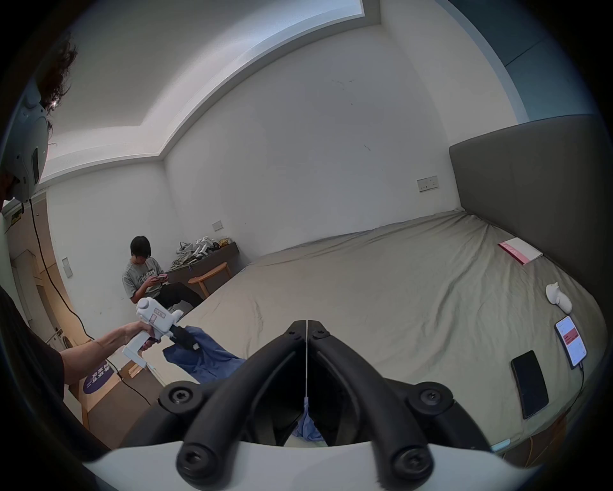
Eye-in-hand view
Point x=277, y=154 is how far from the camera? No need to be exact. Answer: 59 in.
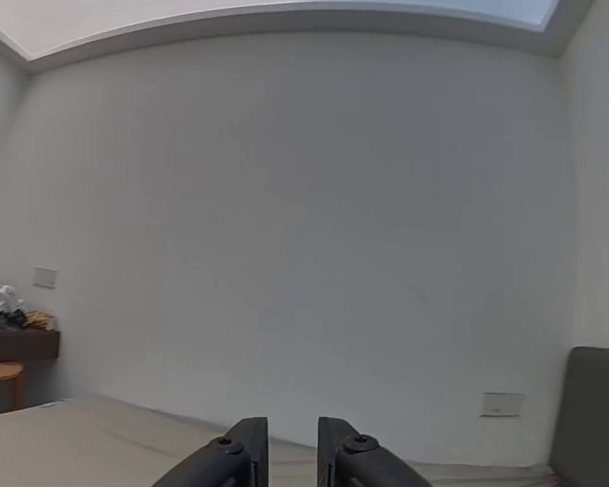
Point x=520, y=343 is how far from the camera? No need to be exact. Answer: 49 in.
